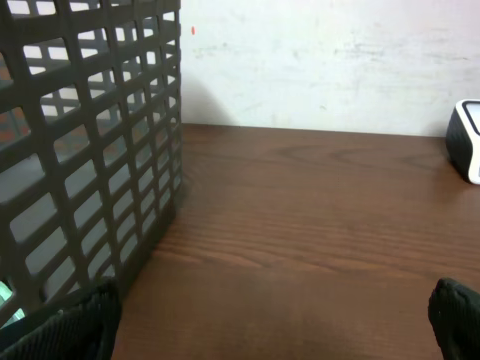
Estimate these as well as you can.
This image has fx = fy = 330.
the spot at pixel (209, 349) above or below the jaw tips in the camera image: Below
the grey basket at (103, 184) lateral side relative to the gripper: Left
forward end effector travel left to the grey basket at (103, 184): 0.12m
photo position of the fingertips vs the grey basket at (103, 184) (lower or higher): Lower
